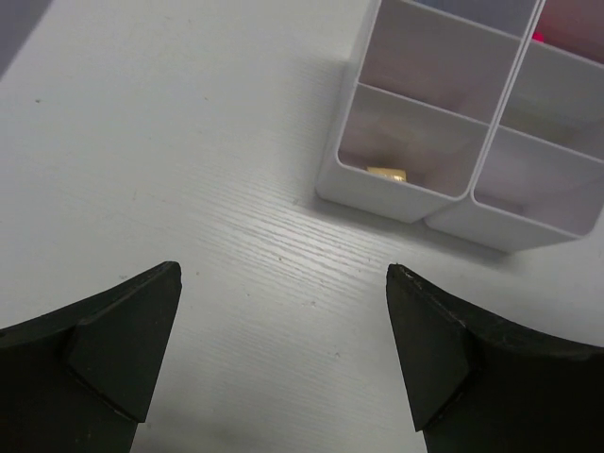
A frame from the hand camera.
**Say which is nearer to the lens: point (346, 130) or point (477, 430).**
Point (477, 430).

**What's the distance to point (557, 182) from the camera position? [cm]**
About 27.8 cm.

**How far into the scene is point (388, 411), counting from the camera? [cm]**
About 27.7 cm.

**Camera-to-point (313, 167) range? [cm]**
About 31.4 cm.

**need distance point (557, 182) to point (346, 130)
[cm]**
About 16.4 cm.

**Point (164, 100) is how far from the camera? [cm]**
About 31.0 cm.

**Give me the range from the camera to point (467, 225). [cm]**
About 28.5 cm.

